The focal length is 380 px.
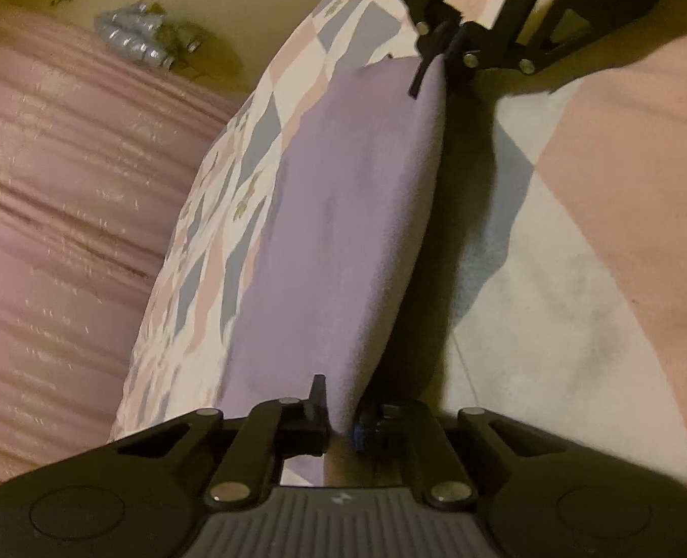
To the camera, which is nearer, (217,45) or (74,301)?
(74,301)

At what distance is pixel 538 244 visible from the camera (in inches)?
4.03

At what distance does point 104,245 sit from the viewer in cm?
161.5

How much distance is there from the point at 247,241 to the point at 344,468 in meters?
0.336

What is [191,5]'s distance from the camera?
5.610 ft

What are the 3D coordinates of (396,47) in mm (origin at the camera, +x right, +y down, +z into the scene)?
(43, -190, 263)

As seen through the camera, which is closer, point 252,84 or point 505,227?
point 505,227

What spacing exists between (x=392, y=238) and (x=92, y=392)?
1.952 meters

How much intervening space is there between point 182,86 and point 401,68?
2241 millimetres

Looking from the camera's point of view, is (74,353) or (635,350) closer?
(635,350)

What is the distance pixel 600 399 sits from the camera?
70mm

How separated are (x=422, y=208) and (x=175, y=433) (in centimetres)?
10.1

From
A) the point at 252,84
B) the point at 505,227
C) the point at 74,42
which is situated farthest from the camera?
the point at 252,84

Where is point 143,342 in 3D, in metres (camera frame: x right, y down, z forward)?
(-0.610, 0.190, 1.014)

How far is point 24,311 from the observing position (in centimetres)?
133.7

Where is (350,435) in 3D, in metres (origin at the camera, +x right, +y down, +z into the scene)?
(0.002, 0.046, 0.104)

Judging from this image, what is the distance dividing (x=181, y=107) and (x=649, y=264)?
237.9 cm

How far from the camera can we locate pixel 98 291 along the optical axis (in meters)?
1.590

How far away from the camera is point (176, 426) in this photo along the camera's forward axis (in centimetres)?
8.0

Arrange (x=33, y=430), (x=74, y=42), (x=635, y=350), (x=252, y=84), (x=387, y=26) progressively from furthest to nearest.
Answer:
(x=252, y=84)
(x=74, y=42)
(x=33, y=430)
(x=387, y=26)
(x=635, y=350)

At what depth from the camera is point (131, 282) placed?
1674 mm

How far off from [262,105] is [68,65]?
1.985 meters

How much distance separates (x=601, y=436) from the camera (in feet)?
0.214
